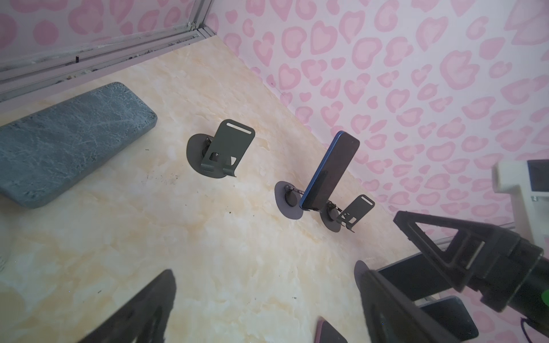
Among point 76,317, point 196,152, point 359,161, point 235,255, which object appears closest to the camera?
point 76,317

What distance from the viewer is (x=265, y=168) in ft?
1.378

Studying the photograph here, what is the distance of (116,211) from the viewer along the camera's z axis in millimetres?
222

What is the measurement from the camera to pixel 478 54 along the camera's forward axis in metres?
0.461

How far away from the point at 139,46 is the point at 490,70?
2.687 feet

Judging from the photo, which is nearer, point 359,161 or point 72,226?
point 72,226

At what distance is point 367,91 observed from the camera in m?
0.567

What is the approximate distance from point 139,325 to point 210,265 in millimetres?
205

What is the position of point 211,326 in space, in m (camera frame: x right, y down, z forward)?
(-0.067, 0.173, 0.229)

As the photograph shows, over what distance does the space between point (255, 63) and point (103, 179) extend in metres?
0.519

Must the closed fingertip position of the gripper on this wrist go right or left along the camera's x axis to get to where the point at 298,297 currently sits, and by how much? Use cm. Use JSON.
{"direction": "right", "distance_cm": 5.3}

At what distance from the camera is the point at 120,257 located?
0.206 m

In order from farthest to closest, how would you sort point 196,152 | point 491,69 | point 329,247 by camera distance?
1. point 491,69
2. point 329,247
3. point 196,152

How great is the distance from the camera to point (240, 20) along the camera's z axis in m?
0.543

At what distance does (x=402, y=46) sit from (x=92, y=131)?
0.656 meters

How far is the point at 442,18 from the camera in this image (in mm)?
441

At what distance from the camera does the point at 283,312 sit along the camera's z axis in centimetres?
29.4

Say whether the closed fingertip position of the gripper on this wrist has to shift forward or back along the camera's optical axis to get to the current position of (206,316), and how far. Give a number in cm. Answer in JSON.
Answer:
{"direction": "forward", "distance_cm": 13.6}

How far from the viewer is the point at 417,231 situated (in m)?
0.217

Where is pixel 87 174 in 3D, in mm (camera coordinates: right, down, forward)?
(-200, 4, 213)

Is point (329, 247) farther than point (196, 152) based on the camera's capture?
Yes

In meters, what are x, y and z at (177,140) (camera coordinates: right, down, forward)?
(-0.146, -0.047, 0.315)

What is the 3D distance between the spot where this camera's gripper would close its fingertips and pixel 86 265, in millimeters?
203

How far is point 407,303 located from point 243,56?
0.663m

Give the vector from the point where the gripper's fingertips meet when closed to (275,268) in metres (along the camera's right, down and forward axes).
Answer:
(0.015, 0.101, 0.227)

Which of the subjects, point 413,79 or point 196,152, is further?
point 413,79

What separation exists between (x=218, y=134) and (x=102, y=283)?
0.643ft
